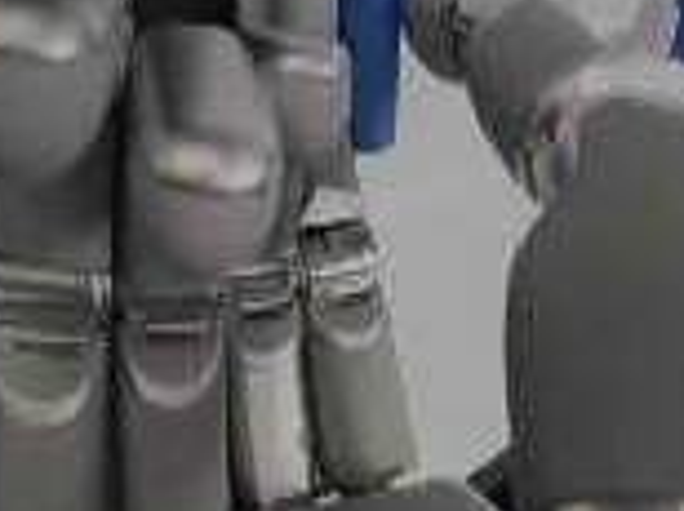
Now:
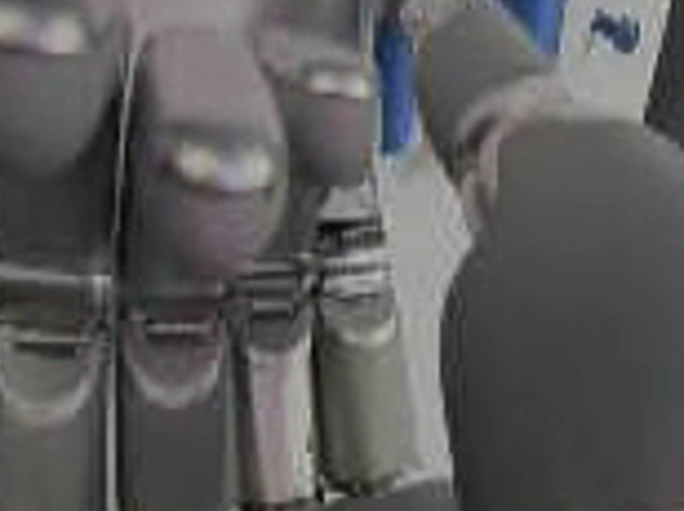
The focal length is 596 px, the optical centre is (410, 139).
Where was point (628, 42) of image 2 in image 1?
out of view
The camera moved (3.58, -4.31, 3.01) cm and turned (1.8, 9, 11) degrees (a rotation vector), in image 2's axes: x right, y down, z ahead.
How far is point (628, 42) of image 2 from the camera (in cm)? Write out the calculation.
Match in image 1: out of view, so can't triangulate
Depth ≈ 23.1 cm
